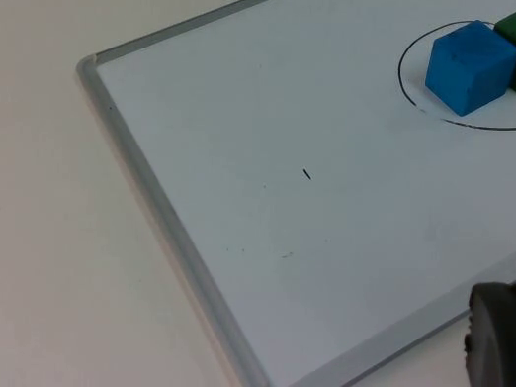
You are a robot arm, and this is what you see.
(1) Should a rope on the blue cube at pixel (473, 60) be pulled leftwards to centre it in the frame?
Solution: Yes.
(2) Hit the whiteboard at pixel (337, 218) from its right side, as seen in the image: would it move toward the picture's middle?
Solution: Yes.
